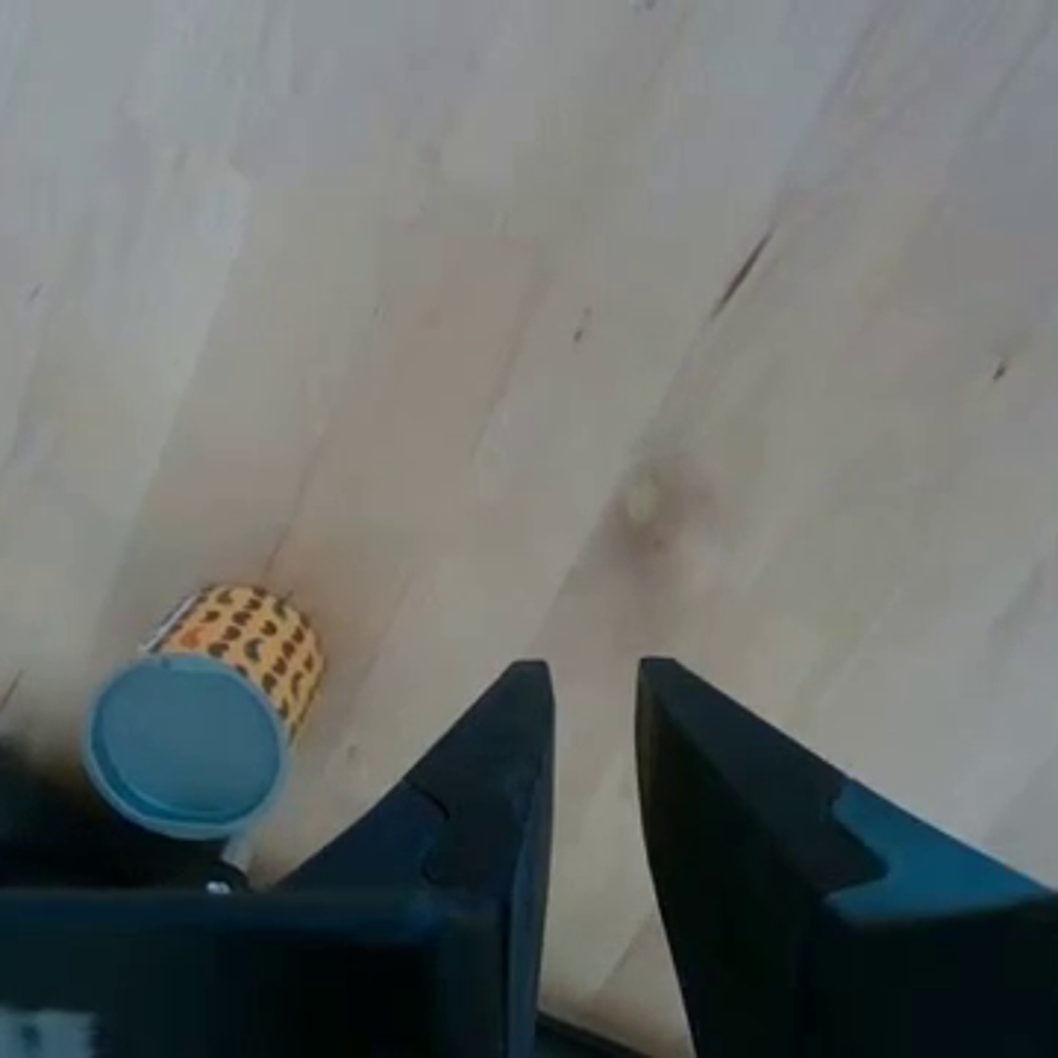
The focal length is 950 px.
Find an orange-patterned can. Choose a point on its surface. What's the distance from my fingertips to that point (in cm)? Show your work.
Where the fingertips would meet: pixel (584, 706), depth ≈ 11.0 cm
Orange-patterned can: pixel (204, 706), depth ≈ 29.0 cm
Ahead = object depth − fingertip depth = 29.0 − 11.0 = 18.0 cm
Right of the fingertips ≈ -9.9 cm
Down from the fingertips ≈ 3.2 cm
Distance = √(ahead² + right² + down²) = √(18.0² + (-9.9)² + 3.2²) = 20.8 cm
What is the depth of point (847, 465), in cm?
31.3
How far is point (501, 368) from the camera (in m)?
0.31
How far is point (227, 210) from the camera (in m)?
0.30
